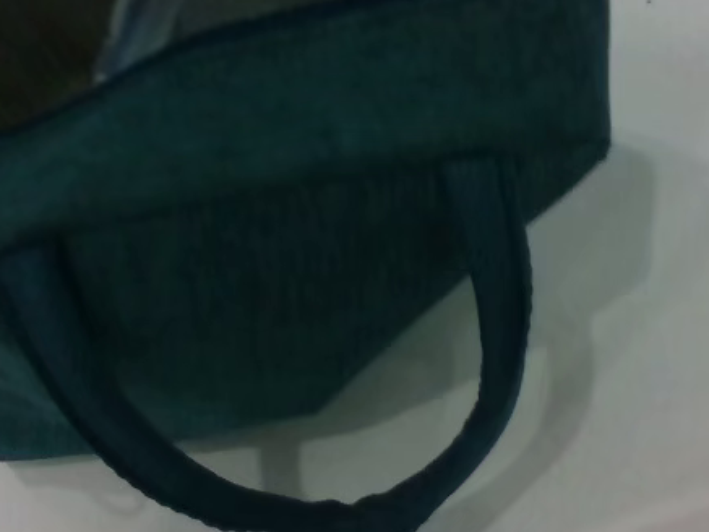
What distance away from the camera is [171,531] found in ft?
1.133

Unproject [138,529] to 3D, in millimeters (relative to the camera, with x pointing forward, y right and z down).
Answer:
(348, -76, 93)

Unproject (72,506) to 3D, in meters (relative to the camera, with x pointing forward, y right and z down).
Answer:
(0.353, -0.101, 0.086)

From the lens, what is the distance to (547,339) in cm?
36.6

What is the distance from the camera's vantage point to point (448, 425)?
13.89 inches

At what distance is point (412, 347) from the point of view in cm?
37.2

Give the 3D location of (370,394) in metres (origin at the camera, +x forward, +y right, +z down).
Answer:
(0.363, 0.006, 0.048)

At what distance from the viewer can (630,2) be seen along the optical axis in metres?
0.463

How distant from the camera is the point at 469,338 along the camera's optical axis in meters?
0.371

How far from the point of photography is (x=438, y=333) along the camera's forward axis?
374 mm

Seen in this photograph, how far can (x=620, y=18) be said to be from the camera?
1.494 ft

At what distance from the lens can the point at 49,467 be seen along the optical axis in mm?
363
